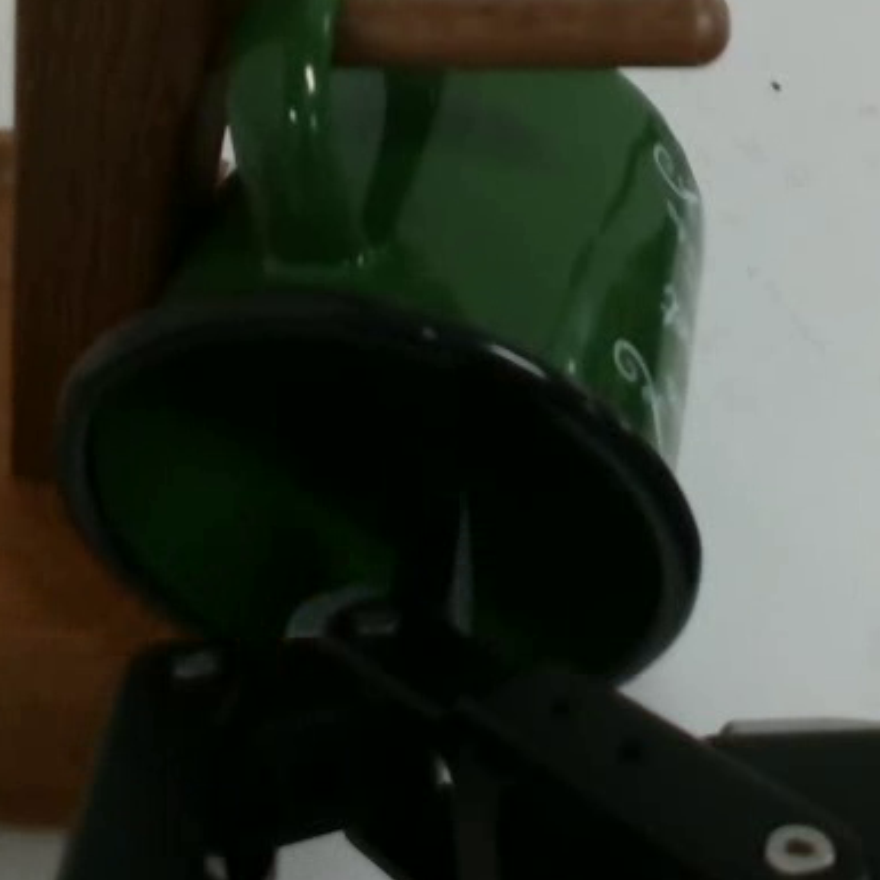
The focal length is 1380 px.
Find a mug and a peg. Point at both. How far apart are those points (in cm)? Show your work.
Mug: at (488, 252), depth ≈ 17.4 cm
Peg: at (533, 26), depth ≈ 15.8 cm
Difference in the image plane ≈ 2.5 cm
Depth difference = 17.4 - 15.8 = 1.6 cm
Straight-line distance = √(difference in the image plane² + depth difference²) = √(2.5² + 1.6²) = 3.0 cm
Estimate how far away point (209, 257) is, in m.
0.180
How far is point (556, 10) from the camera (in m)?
0.157
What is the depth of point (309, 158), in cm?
16.2
